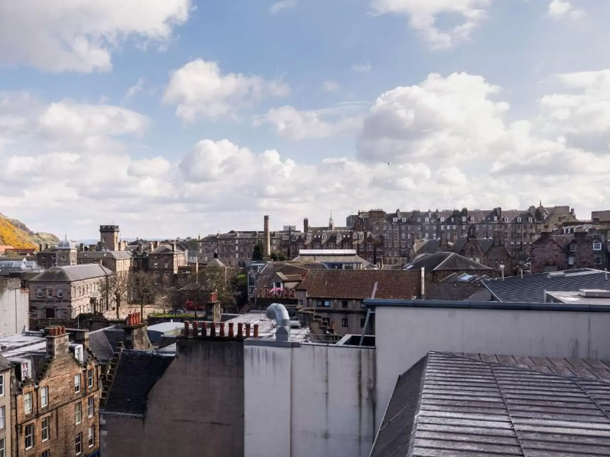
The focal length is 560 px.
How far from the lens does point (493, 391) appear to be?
1215 cm

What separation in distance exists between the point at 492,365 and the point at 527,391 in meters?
2.87

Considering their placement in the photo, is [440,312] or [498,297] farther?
[498,297]

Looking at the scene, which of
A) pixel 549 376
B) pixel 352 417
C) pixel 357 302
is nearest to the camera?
pixel 549 376

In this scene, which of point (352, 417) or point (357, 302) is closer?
point (352, 417)

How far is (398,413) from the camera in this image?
12.5 metres

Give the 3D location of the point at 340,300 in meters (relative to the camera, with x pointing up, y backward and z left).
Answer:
(-6.60, -51.22, -3.09)

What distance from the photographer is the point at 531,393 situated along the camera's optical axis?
12064 millimetres

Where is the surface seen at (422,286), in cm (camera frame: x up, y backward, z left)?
(-516, -5070, -1010)

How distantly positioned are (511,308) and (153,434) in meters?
12.5

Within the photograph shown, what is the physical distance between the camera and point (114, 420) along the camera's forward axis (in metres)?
19.2

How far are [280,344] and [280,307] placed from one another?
6.16 feet

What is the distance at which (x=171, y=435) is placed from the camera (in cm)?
1876

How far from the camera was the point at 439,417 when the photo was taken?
33.6 feet

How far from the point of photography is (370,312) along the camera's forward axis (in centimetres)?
2119

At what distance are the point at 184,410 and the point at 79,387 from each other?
15361 millimetres

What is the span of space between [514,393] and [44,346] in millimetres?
28004

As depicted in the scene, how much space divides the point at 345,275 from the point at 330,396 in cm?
3587

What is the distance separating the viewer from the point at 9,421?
25481 mm

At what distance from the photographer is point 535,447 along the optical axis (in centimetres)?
888

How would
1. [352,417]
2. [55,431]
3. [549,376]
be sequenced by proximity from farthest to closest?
[55,431] > [352,417] > [549,376]

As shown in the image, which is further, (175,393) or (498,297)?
(498,297)

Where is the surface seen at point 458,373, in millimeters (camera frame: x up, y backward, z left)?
(-3539, -13951, -3650)
